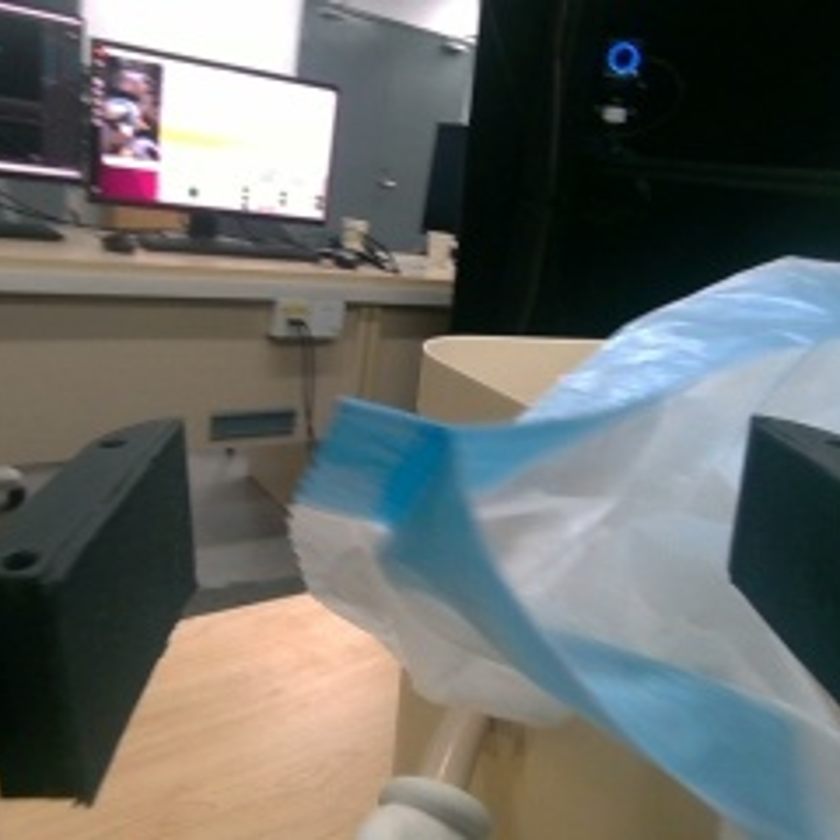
How wide is the monitor seen at (x=211, y=131) from the gripper's point of view in feet? Just the number. 1.2
how long the monitor seen at (x=211, y=131) is in feet? Just the number. 1.9
Quick one: depth of the monitor seen at (x=211, y=131) in feet? Just the number. 5.9
